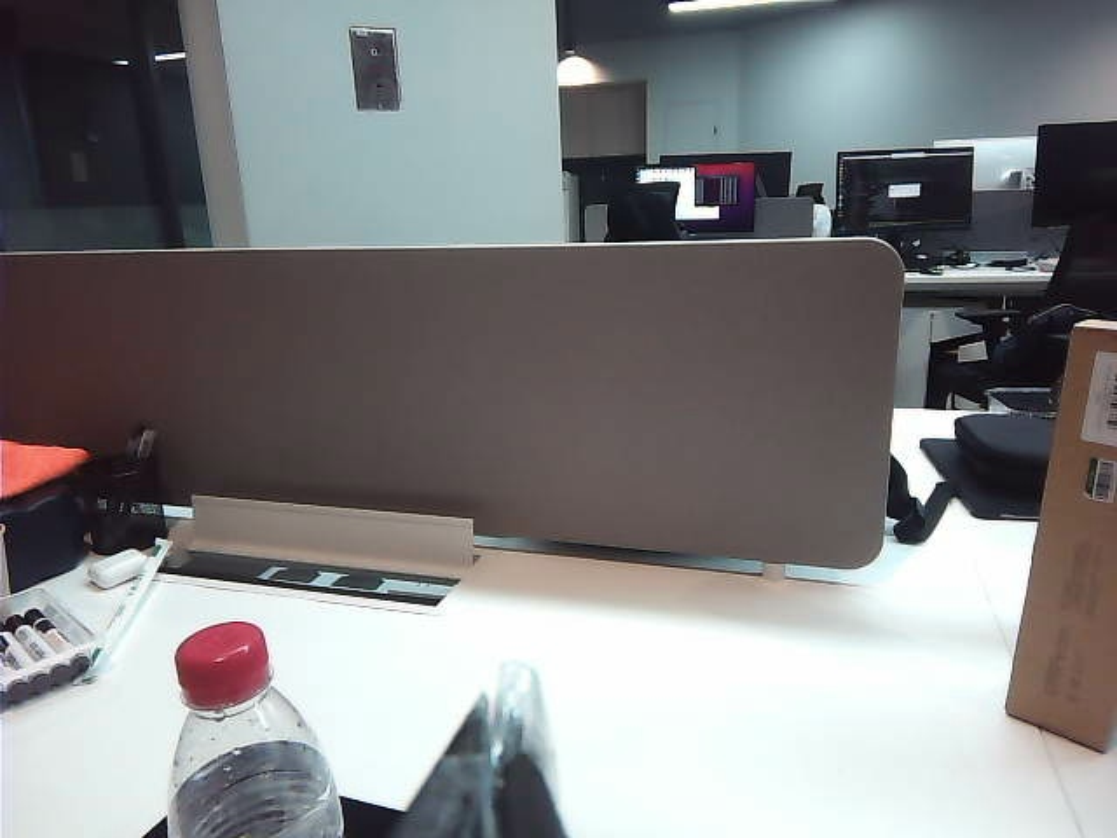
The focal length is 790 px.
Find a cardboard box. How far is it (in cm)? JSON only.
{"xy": [1065, 664], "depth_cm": 56.4}
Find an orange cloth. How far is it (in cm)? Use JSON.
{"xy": [28, 467], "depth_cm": 89.6}
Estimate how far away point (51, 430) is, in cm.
104.6
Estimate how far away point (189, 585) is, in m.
0.856
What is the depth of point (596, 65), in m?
5.699
